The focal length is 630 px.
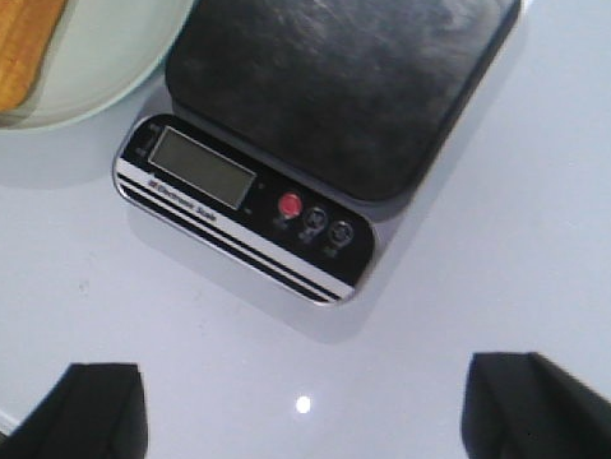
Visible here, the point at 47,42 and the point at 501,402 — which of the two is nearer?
the point at 501,402

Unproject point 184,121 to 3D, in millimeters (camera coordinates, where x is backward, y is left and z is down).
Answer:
(-323, 63, -56)

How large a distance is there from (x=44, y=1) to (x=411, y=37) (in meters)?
0.193

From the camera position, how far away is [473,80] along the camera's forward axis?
30.0 centimetres

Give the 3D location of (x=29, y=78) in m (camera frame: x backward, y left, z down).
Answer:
(-0.340, 0.150, -0.082)

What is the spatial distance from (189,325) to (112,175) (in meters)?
0.089

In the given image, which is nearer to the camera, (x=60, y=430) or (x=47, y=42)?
(x=60, y=430)

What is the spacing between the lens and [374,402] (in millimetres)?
322

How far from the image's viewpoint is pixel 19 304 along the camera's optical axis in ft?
1.138

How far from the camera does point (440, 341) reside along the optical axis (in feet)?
1.055

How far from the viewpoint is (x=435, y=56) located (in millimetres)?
299

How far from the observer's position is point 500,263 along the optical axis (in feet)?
1.058

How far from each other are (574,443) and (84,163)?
0.316m

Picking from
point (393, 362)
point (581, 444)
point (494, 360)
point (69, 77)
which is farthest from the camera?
point (69, 77)

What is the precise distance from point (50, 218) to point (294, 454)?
0.185m

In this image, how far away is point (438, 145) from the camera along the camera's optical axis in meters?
0.301

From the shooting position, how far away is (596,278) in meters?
0.318

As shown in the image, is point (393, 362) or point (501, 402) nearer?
point (501, 402)

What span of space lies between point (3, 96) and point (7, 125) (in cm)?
1.7

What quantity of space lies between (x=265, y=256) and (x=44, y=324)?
0.440ft

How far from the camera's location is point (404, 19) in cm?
30.2

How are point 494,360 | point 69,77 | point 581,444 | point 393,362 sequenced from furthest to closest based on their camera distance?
point 69,77, point 393,362, point 494,360, point 581,444

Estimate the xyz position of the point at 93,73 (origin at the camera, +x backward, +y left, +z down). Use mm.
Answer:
(-348, 118, -87)
